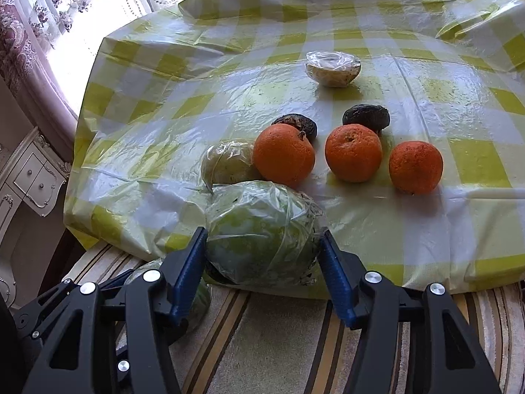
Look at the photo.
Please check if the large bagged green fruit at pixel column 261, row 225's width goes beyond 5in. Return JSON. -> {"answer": false}
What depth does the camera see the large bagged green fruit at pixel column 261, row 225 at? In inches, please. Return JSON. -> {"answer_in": 3.8}
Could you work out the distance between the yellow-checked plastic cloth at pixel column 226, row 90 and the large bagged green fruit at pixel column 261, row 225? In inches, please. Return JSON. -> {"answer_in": 10.7}
